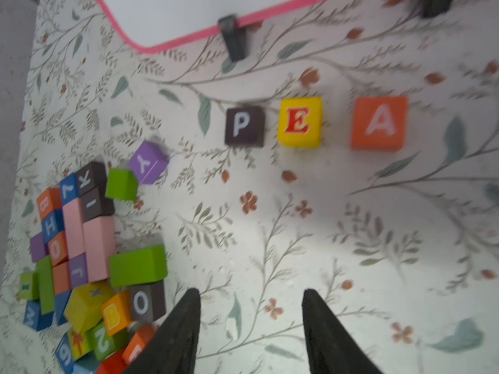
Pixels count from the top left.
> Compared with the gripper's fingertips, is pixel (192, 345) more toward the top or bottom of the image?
Pixel (192, 345) is nearer the bottom of the image than the gripper's fingertips.
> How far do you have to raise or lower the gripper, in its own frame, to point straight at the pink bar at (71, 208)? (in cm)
The up/down offset of the pink bar at (71, 208) from the tool axis, in the end effector's frame, is 4.5 centimeters down.
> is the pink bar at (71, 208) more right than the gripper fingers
No
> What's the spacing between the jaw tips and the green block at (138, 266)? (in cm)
Distance is 15.0 centimeters.
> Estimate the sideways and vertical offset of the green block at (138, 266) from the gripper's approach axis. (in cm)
It's 10.7 centimeters to the left and 6.6 centimeters down.
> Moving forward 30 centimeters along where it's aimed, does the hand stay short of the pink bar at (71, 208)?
No
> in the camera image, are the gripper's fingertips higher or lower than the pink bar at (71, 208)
In the camera image, the gripper's fingertips appear lower than the pink bar at (71, 208).
